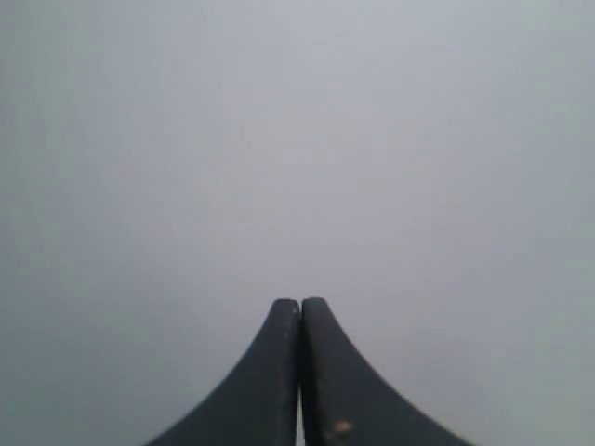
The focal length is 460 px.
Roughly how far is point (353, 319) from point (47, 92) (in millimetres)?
366

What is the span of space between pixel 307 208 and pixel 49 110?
261 millimetres

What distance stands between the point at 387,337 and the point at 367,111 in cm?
22.7

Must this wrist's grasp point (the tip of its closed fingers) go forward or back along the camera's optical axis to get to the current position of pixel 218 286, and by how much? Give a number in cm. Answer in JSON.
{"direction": "forward", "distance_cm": 32.7}

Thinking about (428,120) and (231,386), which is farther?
(428,120)

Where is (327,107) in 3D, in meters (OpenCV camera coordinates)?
(0.032, -0.097, 0.453)

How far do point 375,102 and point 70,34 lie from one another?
298mm

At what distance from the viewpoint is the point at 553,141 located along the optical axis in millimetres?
467

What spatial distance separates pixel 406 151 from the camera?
1.507 feet

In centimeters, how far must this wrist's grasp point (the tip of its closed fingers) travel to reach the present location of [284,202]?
33.3

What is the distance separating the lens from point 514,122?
465 mm

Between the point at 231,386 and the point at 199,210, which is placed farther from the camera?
the point at 199,210

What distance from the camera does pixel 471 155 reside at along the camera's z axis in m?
0.463

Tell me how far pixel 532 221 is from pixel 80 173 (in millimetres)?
447

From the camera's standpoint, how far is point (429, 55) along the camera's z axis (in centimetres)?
45.9

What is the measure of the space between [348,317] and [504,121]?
25.2 cm

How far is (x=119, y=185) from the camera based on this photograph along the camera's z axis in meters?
0.441

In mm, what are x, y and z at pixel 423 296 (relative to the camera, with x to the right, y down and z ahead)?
(128, 92, 461)

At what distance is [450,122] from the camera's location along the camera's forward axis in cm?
46.2

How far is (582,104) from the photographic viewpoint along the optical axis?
46.8cm

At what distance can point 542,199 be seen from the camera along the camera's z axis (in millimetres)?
467

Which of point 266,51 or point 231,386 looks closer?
point 231,386

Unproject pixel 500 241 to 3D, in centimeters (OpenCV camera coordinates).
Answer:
(20.7, 3.6, 46.6)

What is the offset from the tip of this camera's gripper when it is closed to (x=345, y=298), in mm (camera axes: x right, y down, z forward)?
(48, 60, 337)

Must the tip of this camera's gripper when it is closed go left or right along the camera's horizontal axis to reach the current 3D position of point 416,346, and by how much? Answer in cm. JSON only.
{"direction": "right", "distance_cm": 12.0}
